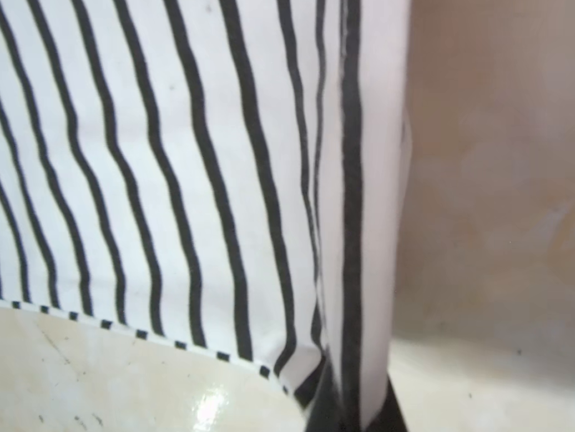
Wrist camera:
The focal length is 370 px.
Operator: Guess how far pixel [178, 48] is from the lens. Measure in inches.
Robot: 4.1
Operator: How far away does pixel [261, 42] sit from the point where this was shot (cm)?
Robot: 9.2
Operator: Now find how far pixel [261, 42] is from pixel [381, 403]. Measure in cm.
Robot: 8.1
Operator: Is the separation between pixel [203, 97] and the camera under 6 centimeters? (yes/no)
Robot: no
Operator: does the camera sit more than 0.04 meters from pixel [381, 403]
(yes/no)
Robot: yes
